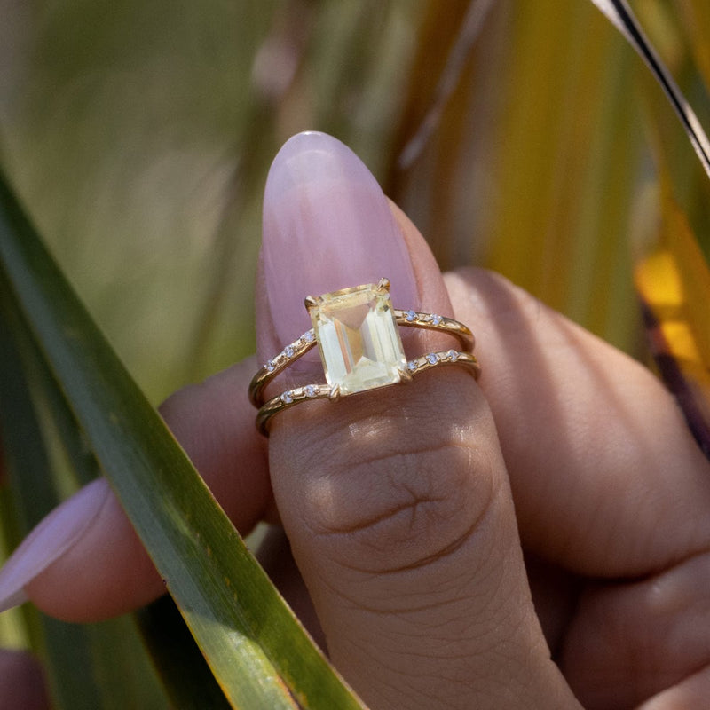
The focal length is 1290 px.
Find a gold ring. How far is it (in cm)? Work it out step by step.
Location: (358, 348)
Edges: (251, 380), (462, 323)
Apparent size = sqrt((462 - 251)^2 + (380 - 323)^2) = 219 px
True size: about 1.8 cm
Depth = focal length * true size / apparent size = 1290 * 1.8 / 219 = 10.6 cm
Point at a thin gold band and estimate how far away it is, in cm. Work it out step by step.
Location: (328, 393)
Edges: (257, 413), (470, 352)
Apparent size = sqrt((470 - 257)^2 + (413 - 352)^2) = 222 px
True size: about 1.9 cm
Depth = focal length * true size / apparent size = 1290 * 1.9 / 222 = 11.0 cm
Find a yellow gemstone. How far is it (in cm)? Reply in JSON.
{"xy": [358, 338], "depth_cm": 10.7}
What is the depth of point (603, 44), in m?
0.15
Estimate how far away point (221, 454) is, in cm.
13.5
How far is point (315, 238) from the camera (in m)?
0.11
